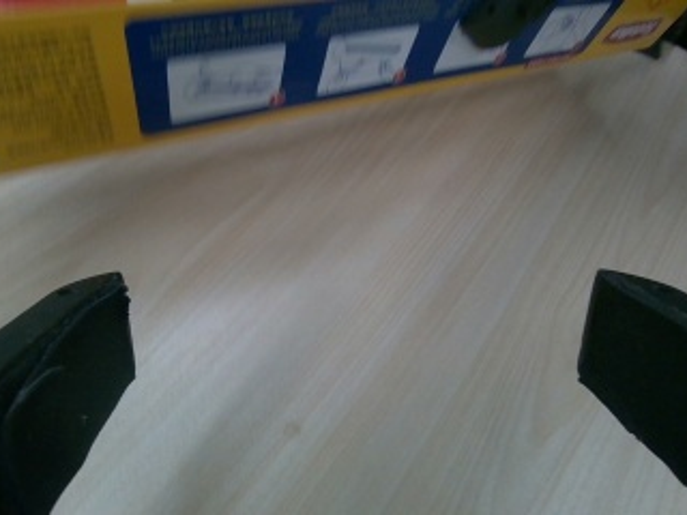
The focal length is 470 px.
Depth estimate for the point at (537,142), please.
Somewhere near 27.7 cm.
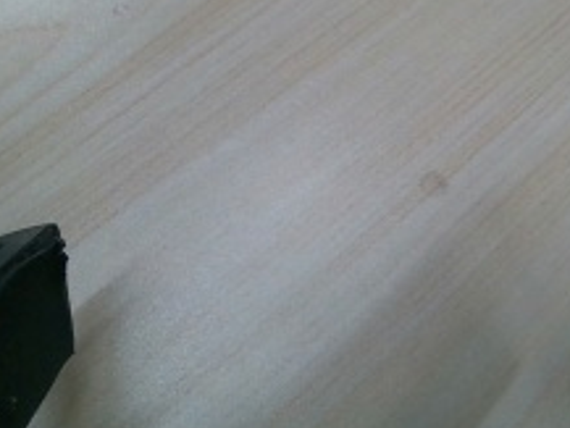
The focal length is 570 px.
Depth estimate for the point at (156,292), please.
Somewhere near 11.0 cm.
